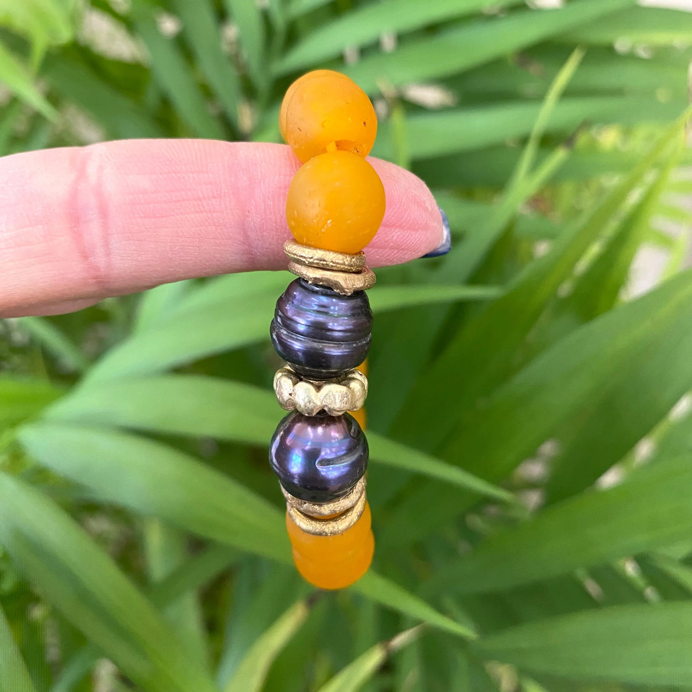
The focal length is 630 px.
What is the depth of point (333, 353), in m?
0.074
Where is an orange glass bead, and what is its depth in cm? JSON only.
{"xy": [336, 203], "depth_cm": 7.2}
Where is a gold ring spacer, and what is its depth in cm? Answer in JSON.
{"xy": [335, 278], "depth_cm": 7.4}
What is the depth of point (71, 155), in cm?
9.0
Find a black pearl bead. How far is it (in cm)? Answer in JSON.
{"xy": [321, 329], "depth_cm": 7.4}
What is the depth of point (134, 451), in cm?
10.4
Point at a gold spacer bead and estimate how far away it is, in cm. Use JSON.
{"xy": [320, 393], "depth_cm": 7.6}
